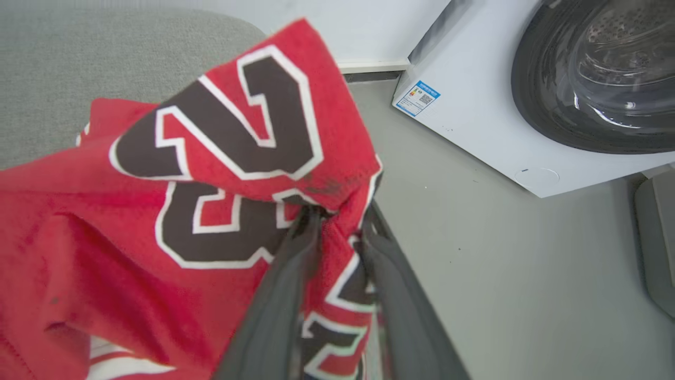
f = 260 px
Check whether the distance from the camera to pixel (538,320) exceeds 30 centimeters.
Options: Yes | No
Yes
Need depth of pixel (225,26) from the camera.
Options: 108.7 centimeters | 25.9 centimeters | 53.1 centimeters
25.9 centimeters
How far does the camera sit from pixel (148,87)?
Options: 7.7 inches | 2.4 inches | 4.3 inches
7.7 inches
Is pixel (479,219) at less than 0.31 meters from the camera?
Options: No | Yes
No
